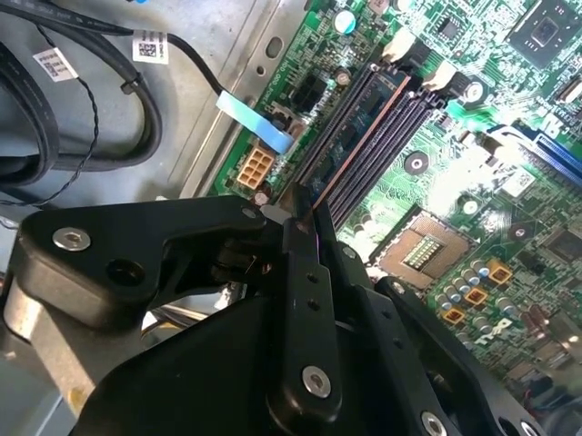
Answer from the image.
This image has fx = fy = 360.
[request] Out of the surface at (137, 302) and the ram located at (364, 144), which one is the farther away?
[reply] It would be the ram located at (364, 144).
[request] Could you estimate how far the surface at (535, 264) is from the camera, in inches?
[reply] It's roughly 8.0in from the lens.
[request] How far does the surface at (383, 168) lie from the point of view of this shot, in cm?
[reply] About 17.0cm.
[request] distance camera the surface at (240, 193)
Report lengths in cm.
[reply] I'd say 17.9cm.
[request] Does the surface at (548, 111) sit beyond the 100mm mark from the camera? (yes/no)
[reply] yes
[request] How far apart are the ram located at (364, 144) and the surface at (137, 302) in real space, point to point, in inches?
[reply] Approximately 5.0in.
